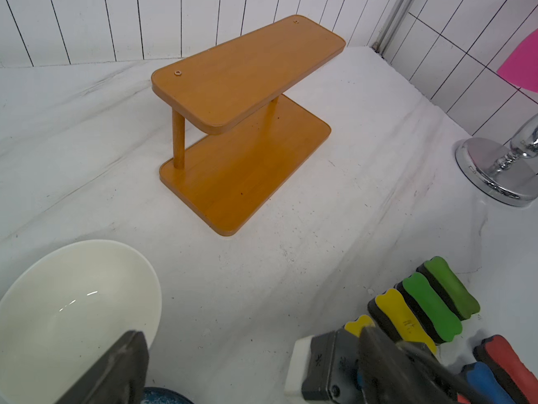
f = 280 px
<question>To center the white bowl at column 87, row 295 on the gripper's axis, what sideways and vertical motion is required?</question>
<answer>Left: 15.6 cm / down: 13.0 cm</answer>
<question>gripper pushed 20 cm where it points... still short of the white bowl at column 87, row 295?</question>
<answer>No</answer>
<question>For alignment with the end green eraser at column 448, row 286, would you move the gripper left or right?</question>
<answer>Right</answer>
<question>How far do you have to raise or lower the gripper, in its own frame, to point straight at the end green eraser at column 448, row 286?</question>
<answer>Down: 17.3 cm</answer>
